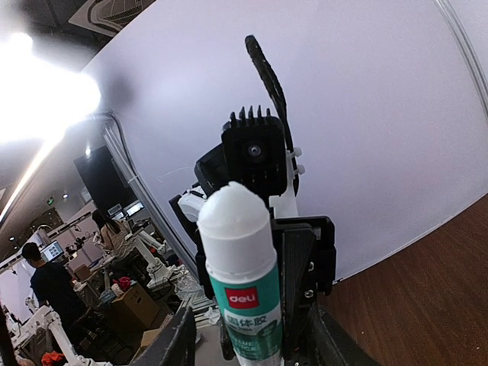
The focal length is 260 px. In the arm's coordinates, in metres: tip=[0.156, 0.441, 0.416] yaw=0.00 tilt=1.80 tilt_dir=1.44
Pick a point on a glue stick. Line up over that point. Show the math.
Glue stick: pixel (234, 226)
Going straight down, the gripper lands at: (270, 342)
Gap right in the picture: about 0.018 m (measured in the arm's xy plane; from this camera angle, the point appears left of the landing spot)
Gap up in the picture: about -0.016 m (measured in the arm's xy plane; from this camera angle, the point appears above the landing spot)
Picture right, in the arm's axes = (cos(yaw), sin(yaw)) = (cos(0.00), sin(0.00)) = (1.000, 0.000)
Picture up, in the arm's axes = (-sin(yaw), cos(yaw)) = (0.000, 1.000)
Move = gap right * picture right + gap up * picture up = 0.018 * (1.000, 0.000) + (-0.016) * (0.000, 1.000) = (0.018, -0.016) m
Target = tip + move = (0.156, 0.441) + (0.018, -0.016) = (0.174, 0.425) m
Distance to move = sqrt(0.018^2 + (-0.016)^2) = 0.024 m
Lined up before moving (within 0.02 m)? 0.024 >= 0.02, so no
